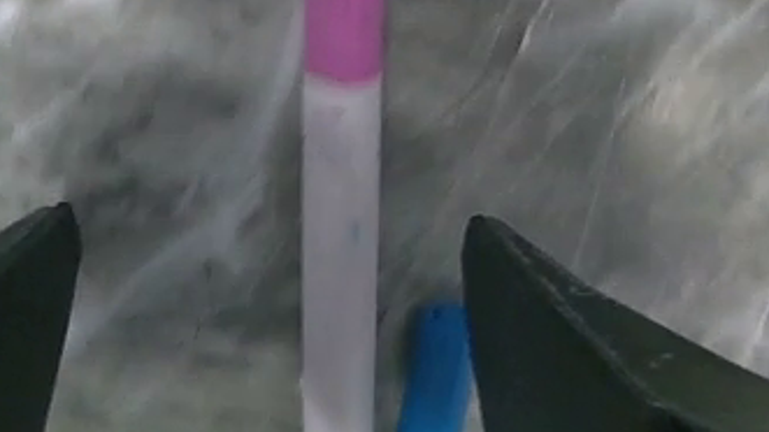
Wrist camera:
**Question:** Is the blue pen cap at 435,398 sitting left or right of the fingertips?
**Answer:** Right for the blue pen cap at 435,398.

